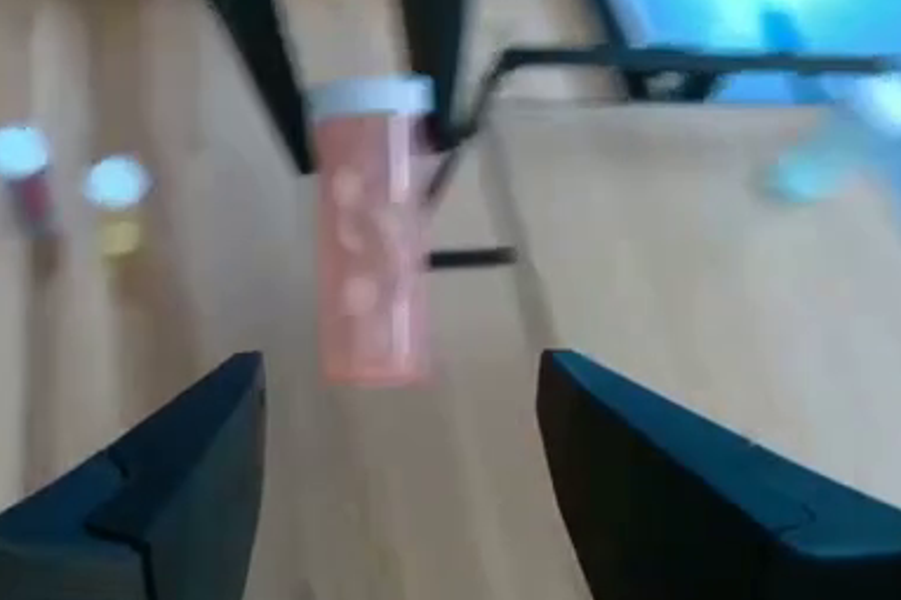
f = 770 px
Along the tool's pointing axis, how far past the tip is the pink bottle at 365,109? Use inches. 1.3 in
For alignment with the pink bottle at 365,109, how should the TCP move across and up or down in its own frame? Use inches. left by 0.3 in, up by 1.3 in
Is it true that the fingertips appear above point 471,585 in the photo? yes
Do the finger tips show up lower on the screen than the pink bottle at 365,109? yes
